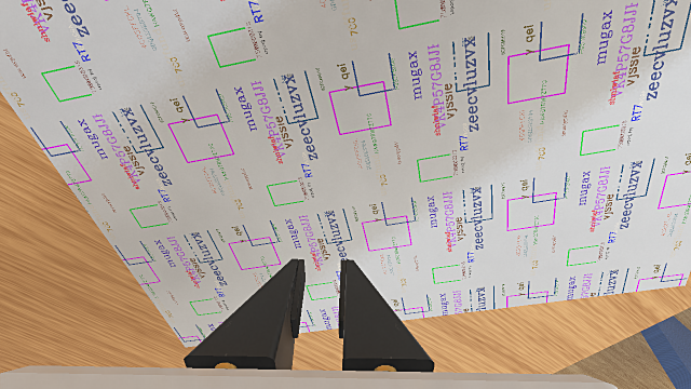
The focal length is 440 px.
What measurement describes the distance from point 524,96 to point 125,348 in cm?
27.7

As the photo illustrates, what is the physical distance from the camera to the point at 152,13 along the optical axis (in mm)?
160

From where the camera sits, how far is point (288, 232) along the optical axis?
0.733ft

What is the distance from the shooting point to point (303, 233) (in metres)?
0.224

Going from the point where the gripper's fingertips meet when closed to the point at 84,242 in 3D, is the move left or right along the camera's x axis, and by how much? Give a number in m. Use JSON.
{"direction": "left", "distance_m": 0.128}

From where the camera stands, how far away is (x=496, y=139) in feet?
0.624

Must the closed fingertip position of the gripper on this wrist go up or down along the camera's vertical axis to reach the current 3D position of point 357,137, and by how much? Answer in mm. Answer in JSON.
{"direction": "up", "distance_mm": 49}

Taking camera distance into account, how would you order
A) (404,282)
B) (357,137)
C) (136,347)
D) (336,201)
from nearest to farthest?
1. (357,137)
2. (336,201)
3. (404,282)
4. (136,347)

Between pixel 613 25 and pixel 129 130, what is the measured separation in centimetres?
19.6

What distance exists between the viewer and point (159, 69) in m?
0.173

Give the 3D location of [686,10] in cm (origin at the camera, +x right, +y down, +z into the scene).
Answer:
(12.2, -6.6, 15.8)

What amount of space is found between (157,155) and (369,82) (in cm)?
10.0

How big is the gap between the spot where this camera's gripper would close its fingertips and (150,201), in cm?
11.1

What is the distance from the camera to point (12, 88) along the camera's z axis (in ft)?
0.585

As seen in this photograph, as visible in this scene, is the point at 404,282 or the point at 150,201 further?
the point at 404,282

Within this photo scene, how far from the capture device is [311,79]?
6.88 inches

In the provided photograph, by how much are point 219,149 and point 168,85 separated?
0.109 feet

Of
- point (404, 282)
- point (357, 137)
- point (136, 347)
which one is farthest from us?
point (136, 347)

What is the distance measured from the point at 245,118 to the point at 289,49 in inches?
1.41

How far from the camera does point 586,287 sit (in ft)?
0.805

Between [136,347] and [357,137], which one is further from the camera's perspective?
[136,347]

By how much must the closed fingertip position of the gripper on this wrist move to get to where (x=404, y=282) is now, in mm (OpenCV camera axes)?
(40, 24, 98)

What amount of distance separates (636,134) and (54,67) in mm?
240

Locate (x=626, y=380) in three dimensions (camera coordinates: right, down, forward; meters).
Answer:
(1.191, 0.789, 1.868)

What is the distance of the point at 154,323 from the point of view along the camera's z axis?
269 mm

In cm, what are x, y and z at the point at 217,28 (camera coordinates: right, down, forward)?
(-4.7, -6.1, 16.3)
